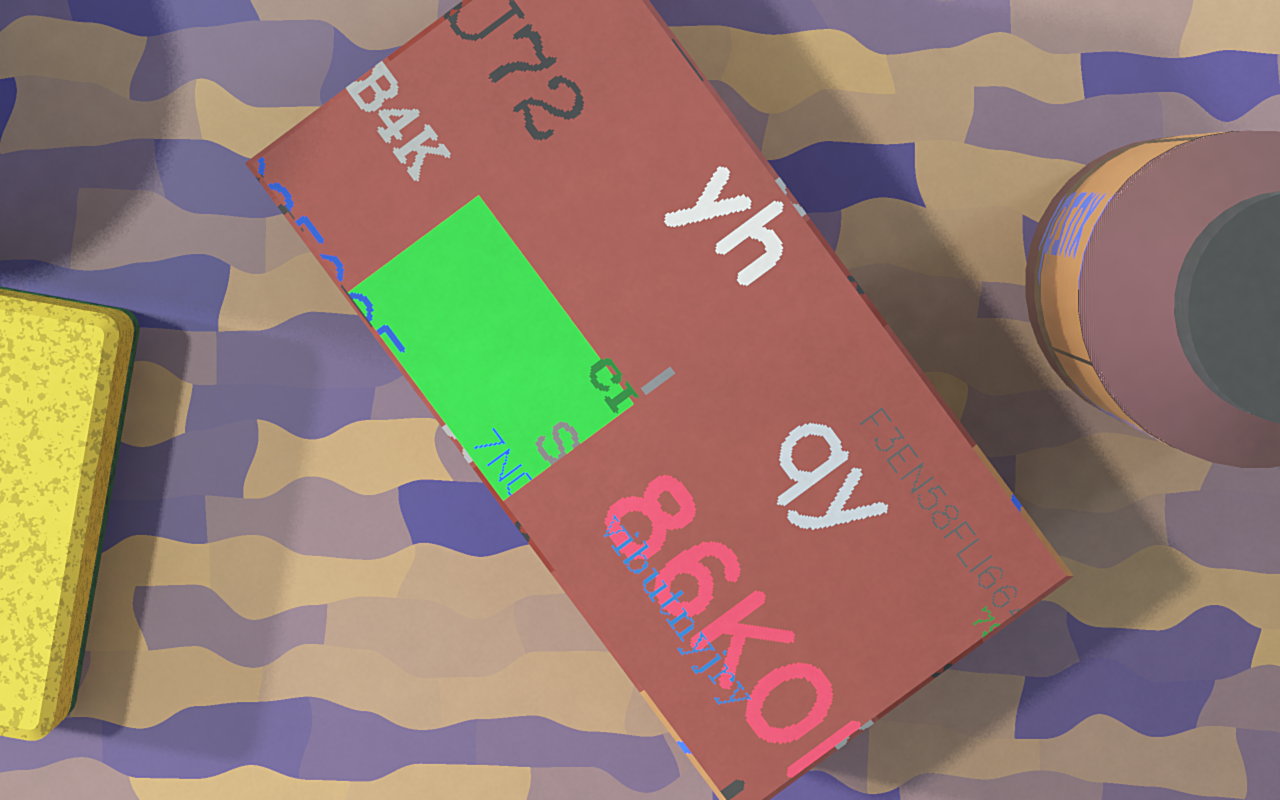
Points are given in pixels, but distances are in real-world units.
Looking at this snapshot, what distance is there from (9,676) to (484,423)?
0.097 m

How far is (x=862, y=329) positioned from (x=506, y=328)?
50 mm

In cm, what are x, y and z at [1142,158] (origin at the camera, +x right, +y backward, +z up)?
(7.2, -55.4, 3.5)

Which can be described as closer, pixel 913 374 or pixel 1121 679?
pixel 913 374

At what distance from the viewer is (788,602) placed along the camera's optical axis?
0.545 m

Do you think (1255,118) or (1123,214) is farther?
(1255,118)

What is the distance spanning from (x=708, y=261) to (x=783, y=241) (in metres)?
0.011

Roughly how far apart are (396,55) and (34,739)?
0.128 metres

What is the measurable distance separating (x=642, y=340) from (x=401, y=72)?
50 millimetres

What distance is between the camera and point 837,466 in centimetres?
54.4

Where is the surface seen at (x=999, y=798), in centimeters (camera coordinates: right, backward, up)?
(5.8, -62.1, -6.4)

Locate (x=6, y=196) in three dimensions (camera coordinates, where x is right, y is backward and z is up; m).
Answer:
(-0.101, -0.616, 0.032)

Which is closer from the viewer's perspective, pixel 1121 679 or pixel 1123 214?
pixel 1123 214

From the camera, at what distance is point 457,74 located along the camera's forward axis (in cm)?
54.0

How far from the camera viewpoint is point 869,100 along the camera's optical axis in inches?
24.21

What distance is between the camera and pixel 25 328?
58.9 centimetres

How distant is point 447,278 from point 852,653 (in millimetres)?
78

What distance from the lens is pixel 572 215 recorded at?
0.542 m

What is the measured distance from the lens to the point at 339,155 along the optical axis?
1.775 ft

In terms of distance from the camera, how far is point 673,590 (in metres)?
0.545

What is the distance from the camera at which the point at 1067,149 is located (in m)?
0.615
